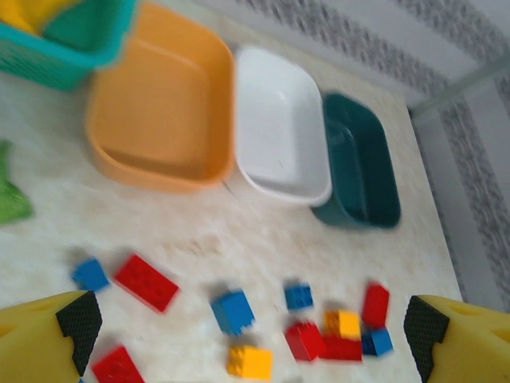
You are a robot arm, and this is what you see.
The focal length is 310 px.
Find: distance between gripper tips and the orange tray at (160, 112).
38 cm
